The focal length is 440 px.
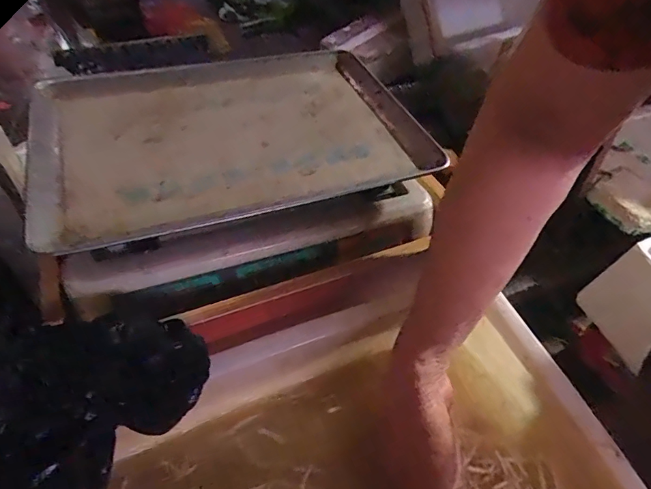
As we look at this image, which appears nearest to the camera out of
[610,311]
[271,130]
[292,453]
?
[292,453]

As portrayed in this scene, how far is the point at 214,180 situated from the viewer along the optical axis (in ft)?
1.186

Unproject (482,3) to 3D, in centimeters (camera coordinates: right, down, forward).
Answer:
(45.4, -69.7, 128.2)

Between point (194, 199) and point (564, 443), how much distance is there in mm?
357

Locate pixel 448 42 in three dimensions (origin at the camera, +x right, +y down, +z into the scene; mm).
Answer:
(362, -593, 1300)

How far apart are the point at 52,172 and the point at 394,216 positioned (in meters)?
0.289

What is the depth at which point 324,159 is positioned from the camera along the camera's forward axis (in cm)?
39.6

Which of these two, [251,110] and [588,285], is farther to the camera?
[588,285]

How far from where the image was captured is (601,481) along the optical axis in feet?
1.105

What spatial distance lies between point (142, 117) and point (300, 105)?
0.154 m

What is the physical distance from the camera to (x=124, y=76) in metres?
0.440

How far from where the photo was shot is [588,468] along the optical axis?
1.134ft

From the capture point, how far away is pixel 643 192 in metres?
1.039

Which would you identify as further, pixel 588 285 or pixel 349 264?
pixel 588 285

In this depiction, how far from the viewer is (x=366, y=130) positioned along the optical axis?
16.89 inches

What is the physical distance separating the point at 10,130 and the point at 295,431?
21.81 inches

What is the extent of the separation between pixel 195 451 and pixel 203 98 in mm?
328

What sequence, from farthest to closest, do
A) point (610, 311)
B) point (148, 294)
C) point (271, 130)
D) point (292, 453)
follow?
point (610, 311), point (271, 130), point (292, 453), point (148, 294)

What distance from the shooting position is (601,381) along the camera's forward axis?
0.884 metres

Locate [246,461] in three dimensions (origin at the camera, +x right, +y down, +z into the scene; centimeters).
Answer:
(-6.6, 18.2, 37.2)

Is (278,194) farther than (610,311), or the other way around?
(610,311)

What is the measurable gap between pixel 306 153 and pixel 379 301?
14.7 cm

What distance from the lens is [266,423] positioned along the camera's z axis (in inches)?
15.30
